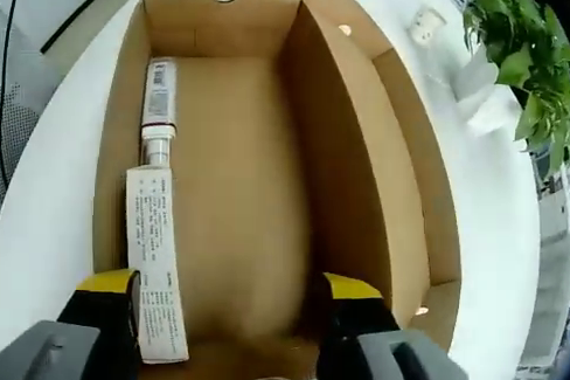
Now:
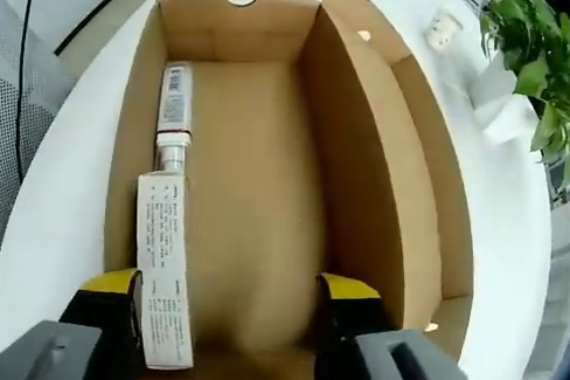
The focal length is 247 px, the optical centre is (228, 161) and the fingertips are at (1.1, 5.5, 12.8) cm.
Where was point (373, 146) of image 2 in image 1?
[355, 139]
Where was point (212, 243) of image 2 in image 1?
[201, 235]
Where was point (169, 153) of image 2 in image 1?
[155, 146]
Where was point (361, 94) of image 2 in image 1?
[342, 87]
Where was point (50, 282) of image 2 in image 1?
[42, 281]
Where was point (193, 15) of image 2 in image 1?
[177, 12]
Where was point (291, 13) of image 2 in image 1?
[272, 9]
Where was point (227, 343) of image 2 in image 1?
[220, 332]
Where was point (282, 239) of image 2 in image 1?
[268, 230]
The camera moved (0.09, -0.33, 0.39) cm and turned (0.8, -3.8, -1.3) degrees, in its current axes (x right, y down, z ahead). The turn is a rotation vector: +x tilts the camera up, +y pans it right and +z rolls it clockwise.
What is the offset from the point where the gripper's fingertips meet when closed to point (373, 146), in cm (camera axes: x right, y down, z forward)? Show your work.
In image 1: (355, 139)
Lens distortion: too large to triangulate
Depth by eye ~ 14.0 cm
Right of the camera ~ 9.4 cm
Down from the camera ~ -1.0 cm
Offset = (right, down, depth) - fingertips = (9.4, -1.0, 14.0) - (1.1, 5.5, 12.8) = (8.3, -6.5, 1.2) cm
Between the fingers? no
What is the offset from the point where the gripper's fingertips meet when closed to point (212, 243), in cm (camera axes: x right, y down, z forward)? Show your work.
In image 1: (201, 235)
Lens distortion: small
Without the rotation = (201, 235) rotated by (-0.8, 3.8, 1.3) degrees = (216, 238)
Disparity in y = 238 - 243 = -5 px, too small to triangulate
Depth by eye ~ 18.4 cm
Right of the camera ~ -1.2 cm
Down from the camera ~ 6.4 cm
Offset = (right, down, depth) - fingertips = (-1.2, 6.4, 18.4) - (1.1, 5.5, 12.8) = (-2.3, 0.9, 5.6) cm
Between the fingers? no
